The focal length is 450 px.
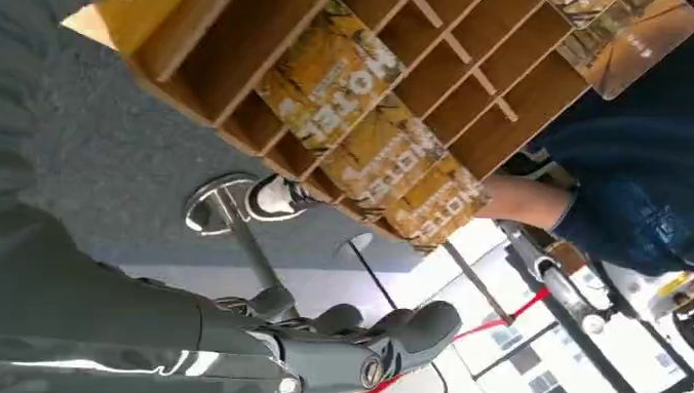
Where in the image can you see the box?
(220, 25)

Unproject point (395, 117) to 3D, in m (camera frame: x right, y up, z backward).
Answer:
(0.025, 0.039, -0.224)

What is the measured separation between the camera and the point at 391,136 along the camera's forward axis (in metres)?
0.225

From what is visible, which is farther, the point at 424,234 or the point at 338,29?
the point at 424,234

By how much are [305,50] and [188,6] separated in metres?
0.050

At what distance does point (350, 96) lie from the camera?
0.191 meters

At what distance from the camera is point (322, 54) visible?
0.193 metres

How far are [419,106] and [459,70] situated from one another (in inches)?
0.99

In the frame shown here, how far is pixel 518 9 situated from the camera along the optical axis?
20.7 centimetres

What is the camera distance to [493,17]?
0.212m

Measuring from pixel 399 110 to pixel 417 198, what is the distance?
2.39 inches

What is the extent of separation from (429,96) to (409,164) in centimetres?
3.5

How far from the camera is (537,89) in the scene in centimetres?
24.6

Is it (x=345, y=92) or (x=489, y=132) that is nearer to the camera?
(x=345, y=92)

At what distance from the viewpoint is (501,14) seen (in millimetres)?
210

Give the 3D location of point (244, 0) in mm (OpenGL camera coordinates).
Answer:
(-44, 85, -195)

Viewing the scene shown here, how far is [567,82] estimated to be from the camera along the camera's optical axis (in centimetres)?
24.0
